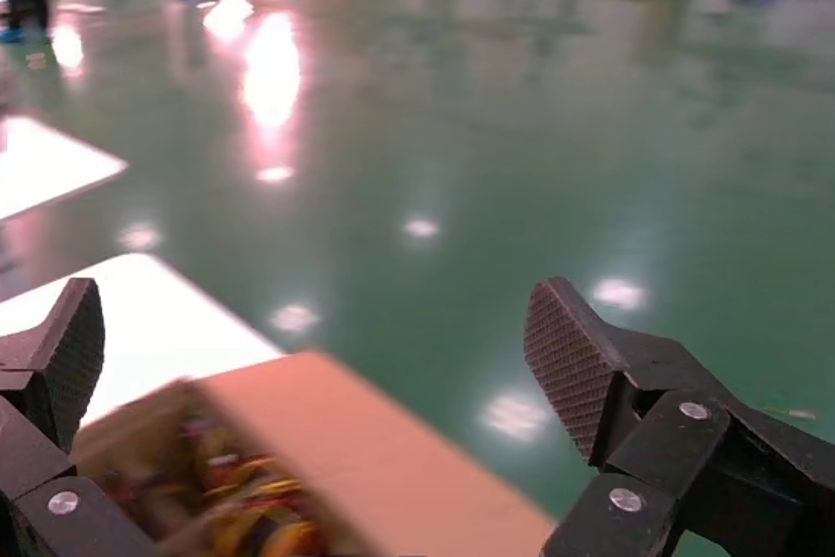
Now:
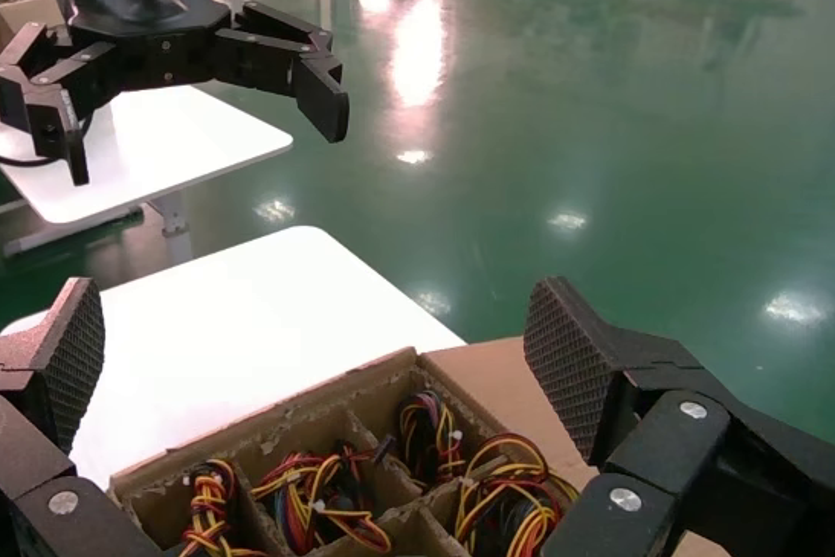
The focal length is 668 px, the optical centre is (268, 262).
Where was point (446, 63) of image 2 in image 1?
[299, 81]
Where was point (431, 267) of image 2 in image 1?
[291, 283]
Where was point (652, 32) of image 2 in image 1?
[477, 50]
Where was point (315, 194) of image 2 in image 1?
[173, 216]
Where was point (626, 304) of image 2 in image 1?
[464, 303]
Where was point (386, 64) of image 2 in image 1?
[238, 85]
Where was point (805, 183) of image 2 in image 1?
[608, 182]
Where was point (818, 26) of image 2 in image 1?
[612, 43]
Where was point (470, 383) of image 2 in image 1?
[250, 407]
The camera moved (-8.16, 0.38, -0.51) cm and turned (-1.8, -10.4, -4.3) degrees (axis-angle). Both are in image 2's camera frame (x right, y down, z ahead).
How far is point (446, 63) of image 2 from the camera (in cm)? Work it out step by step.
Same point in image 1: (299, 81)
Lens distortion: small
Corrected for the turn = (299, 81) rotated by (1.8, 10.4, 4.3) degrees = (439, 61)
Shift in x = 439 - 446 = -7 px, too small to triangulate
Depth by eye: about 377.0 cm
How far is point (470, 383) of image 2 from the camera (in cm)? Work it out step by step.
Same point in image 1: (250, 407)
Lens distortion: small
Corrected for the turn = (250, 407) rotated by (1.8, 10.4, 4.3) degrees = (362, 389)
Shift in x = 362 - 470 = -108 px
Pixels from centre = 362 - 268 = 94 px
Depth = (focal length * move right - pixels from centre * move ahead) / shift = (668 * (-8.16) - 94 * (-0.51)) / (-108) = (-5450.88 - (-47.94)) / (-108) = -5402.94 / (-108) = 50.0 cm
